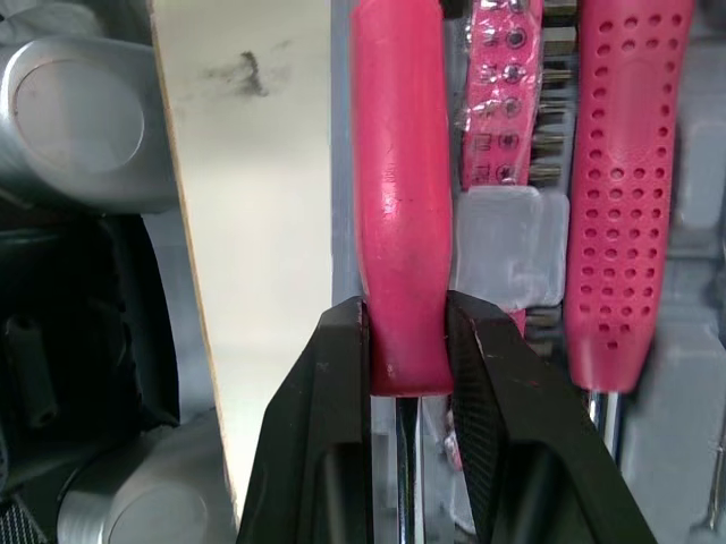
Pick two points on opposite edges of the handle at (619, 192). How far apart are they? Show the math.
True span ≈ 2.2 cm
Opposite edges: (571, 187), (670, 198)
Apparent span = sqrt((670 - 571)^2 + (198 - 187)^2) = 100 px
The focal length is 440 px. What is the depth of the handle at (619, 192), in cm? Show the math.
Depth = focal length * true span / apparent span = 440 * 2.2 / 100 = 9.7 cm
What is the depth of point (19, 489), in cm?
22.7
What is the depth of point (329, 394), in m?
0.065
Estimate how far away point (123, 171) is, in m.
0.237
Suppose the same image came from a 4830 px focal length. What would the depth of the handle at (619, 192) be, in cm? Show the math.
Depth = focal length * true span / apparent span = 4830 * 2.2 / 100 = 106.3 cm
